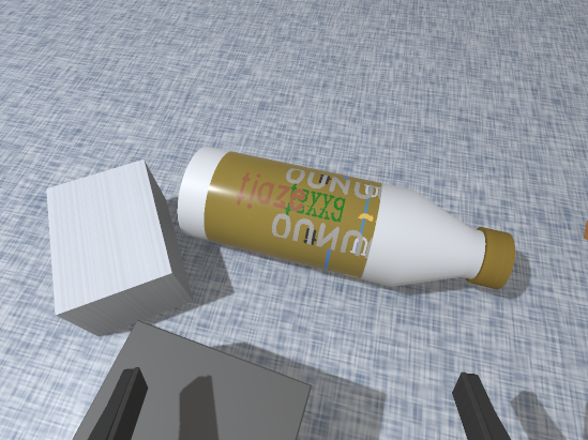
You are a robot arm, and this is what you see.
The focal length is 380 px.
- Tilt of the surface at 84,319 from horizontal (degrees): 90°
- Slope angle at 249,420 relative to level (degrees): 0°
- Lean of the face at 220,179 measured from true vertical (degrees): 79°
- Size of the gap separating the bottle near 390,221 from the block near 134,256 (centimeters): 0.7 cm
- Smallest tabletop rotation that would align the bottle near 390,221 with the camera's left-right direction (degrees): 15°
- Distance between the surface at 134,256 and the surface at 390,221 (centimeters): 12.4 cm
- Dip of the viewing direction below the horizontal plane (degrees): 61°
